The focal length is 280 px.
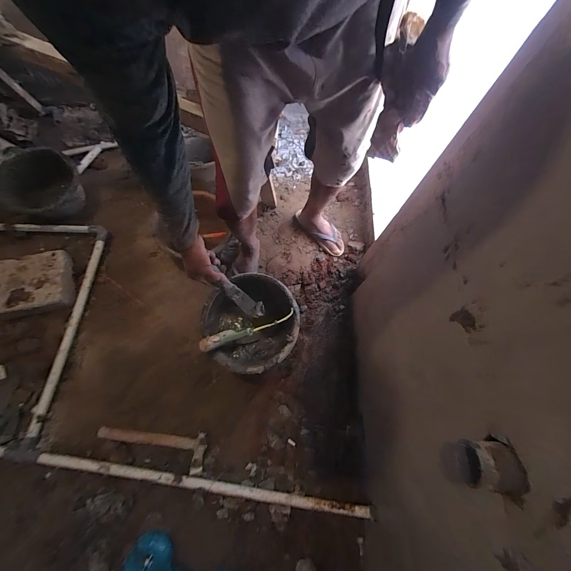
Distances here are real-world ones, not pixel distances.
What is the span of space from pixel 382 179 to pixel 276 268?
21.02 inches

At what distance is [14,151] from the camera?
3.977 ft

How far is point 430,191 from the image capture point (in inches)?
24.32

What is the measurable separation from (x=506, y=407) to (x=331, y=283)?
73.7 centimetres

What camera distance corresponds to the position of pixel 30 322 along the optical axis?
104.6cm

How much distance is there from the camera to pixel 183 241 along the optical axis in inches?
22.68

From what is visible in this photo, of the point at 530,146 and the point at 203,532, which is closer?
the point at 530,146

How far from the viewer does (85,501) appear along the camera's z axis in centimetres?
79.2

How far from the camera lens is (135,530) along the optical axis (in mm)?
754

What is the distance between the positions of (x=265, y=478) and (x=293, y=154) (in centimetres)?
131.4

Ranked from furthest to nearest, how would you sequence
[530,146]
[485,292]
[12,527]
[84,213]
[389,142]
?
[84,213] → [12,527] → [389,142] → [485,292] → [530,146]

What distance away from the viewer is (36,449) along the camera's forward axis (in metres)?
0.84

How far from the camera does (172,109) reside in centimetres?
38.2

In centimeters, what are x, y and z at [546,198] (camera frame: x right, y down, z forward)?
(31.5, -10.5, 34.0)

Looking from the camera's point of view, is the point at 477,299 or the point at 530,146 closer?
the point at 530,146

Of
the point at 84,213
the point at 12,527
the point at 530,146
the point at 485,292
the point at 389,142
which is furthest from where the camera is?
the point at 84,213

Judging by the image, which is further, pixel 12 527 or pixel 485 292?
pixel 12 527

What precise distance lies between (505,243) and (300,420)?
0.75 meters

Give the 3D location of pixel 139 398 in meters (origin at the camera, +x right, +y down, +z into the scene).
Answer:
(-0.483, 0.373, 0.932)

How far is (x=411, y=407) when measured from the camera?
0.62 m

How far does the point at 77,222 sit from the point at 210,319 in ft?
2.30

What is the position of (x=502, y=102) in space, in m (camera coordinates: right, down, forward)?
(0.331, -0.279, 0.429)

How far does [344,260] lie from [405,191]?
32.5 cm
